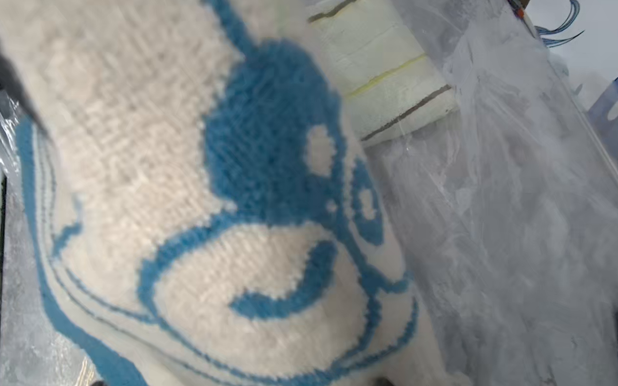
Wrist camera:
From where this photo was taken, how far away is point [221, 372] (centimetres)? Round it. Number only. 8
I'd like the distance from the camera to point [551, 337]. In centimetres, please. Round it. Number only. 39
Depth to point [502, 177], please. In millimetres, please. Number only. 456
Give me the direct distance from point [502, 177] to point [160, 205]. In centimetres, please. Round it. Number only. 47
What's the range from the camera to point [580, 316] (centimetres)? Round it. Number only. 41
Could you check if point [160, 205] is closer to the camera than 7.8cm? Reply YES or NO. YES
